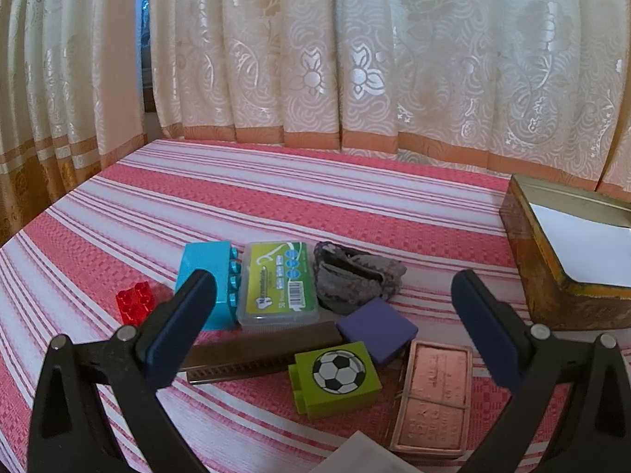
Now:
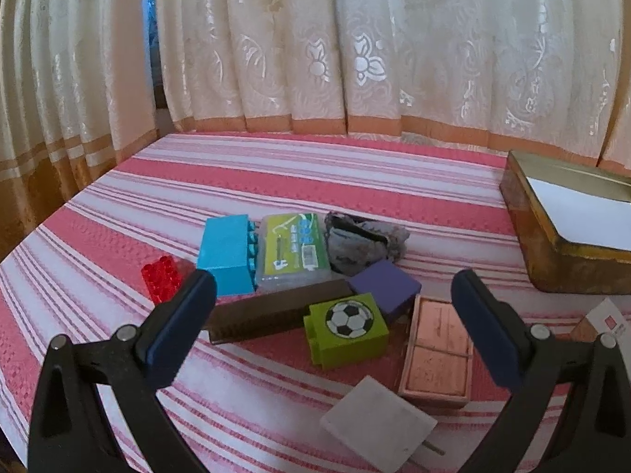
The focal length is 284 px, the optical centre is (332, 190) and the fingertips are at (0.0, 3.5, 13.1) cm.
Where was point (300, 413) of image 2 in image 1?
[283, 463]
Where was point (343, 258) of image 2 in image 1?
[333, 295]
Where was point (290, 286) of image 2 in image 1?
[274, 328]
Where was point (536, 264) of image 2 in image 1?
[538, 300]
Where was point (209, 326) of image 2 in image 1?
[187, 363]
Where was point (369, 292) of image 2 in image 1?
[361, 341]
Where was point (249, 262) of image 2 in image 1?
[229, 297]
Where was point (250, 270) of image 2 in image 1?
[231, 307]
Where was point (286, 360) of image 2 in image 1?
[269, 406]
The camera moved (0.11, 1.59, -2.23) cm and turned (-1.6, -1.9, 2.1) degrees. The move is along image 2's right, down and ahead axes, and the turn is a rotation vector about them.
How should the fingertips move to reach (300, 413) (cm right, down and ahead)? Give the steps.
In image 1: (283, 463)
Lens distortion: too large to triangulate
Depth by eye ≈ 12.0 cm
Right of the camera ≈ -1.8 cm
Down from the camera ≈ 12.3 cm
From the fingertips = (right, down, depth) − fingertips = (-1.8, 12.3, 12.0) − (0.0, 3.5, 13.1) = (-1.8, 8.8, -1.1) cm
If I closed now, would that point be between the fingertips? no
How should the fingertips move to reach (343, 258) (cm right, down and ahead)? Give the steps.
In image 1: (333, 295)
Lens distortion: too large to triangulate
Depth by eye ≈ 20.8 cm
Right of the camera = (x − centre x) × depth ÷ focal length = (343 − 332) × 20.8 ÷ 284 = 0.8 cm
Down from the camera = (y − centre y) × depth ÷ focal length = (258 − 190) × 20.8 ÷ 284 = 5.0 cm
From the fingertips = (right, down, depth) − fingertips = (0.8, 5.0, 20.8) − (0.0, 3.5, 13.1) = (0.8, 1.5, 7.7) cm
If I closed now, would that point be between the fingertips? no
